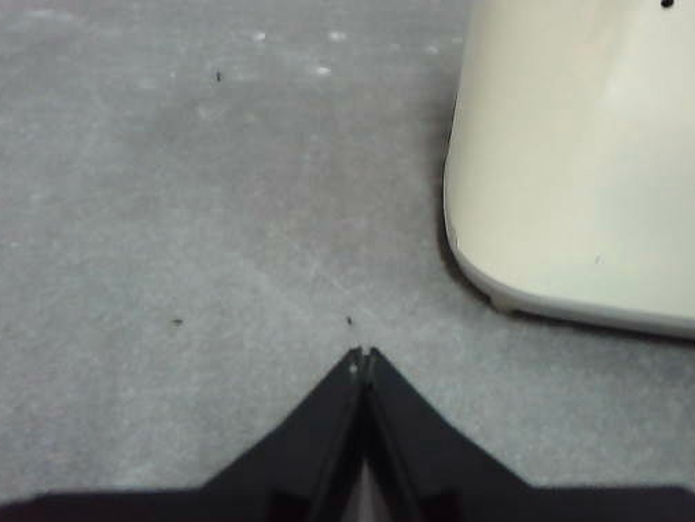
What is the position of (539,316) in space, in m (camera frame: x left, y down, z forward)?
(-0.083, 0.024, 0.271)

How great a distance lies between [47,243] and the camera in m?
0.300

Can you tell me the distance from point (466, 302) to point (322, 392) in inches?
6.96

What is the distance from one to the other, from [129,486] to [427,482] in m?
0.157

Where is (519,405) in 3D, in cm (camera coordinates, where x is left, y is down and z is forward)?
(-6.5, 5.5, 23.5)

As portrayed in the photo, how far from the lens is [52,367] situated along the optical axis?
244mm

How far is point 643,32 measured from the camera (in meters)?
0.175

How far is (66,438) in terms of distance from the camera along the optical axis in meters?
0.220

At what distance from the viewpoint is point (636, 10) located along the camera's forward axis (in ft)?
0.566

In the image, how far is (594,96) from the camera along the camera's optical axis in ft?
0.629

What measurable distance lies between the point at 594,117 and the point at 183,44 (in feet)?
1.247

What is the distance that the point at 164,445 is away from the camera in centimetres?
21.9

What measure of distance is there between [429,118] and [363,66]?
3.63 inches

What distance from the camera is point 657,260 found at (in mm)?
223

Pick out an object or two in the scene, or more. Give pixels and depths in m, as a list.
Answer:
- toaster (628, 131): 0.195 m

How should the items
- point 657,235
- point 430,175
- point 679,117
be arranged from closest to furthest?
point 679,117, point 657,235, point 430,175

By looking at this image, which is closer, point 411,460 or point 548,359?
point 411,460

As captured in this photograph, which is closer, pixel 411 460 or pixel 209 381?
pixel 411 460
